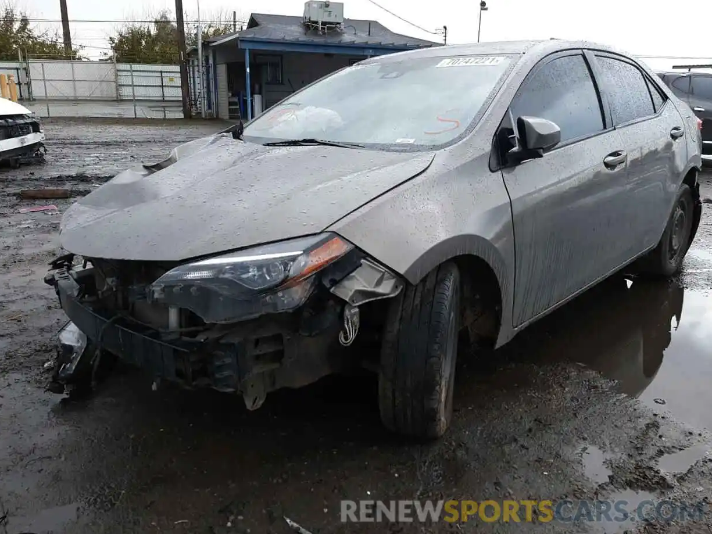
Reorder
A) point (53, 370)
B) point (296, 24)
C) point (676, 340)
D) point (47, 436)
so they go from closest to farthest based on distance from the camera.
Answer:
point (47, 436) → point (53, 370) → point (676, 340) → point (296, 24)

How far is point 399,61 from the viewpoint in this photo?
366 cm

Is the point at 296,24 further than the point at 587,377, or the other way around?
the point at 296,24

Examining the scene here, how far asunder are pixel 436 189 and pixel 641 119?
2.23 m

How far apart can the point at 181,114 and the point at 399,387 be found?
28835 millimetres

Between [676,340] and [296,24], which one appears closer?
[676,340]

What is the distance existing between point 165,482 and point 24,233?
4918 mm

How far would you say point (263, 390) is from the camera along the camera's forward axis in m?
2.25

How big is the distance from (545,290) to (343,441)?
4.14ft

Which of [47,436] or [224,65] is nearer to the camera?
[47,436]

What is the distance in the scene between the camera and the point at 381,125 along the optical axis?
120 inches

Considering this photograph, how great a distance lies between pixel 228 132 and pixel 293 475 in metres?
2.17

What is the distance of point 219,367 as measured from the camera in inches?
83.0

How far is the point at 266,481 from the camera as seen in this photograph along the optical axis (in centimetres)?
236

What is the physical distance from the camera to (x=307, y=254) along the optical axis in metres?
2.06

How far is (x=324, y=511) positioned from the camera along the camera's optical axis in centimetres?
222

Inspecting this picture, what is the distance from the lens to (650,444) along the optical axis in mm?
2717

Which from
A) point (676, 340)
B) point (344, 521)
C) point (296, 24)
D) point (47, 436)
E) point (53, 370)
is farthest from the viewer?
point (296, 24)

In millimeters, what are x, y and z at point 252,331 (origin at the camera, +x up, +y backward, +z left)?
(-221, -2111, 354)

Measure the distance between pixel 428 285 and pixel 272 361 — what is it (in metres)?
0.67

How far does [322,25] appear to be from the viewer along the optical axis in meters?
24.2

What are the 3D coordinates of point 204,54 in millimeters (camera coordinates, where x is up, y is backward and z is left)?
(9728, -28154, 6939)

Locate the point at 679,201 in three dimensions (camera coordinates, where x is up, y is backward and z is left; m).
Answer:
(0.49, -4.60, -2.40)
